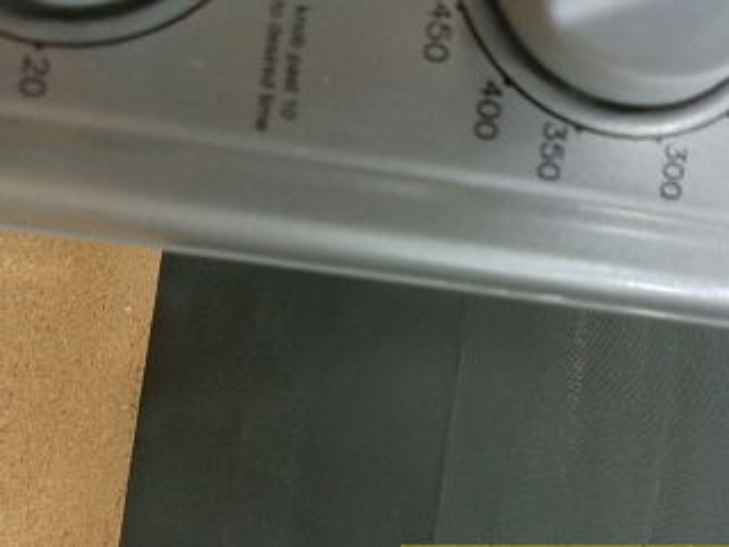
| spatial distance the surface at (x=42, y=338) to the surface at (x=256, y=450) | 16.8 centimeters |
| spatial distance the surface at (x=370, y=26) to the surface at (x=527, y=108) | 1.9 centimeters |
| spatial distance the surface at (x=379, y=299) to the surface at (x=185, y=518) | 18.5 centimeters |
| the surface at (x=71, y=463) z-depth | 36.1 centimeters |
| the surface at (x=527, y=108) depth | 7.5 centimeters |
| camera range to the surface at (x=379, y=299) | 43.4 centimeters |
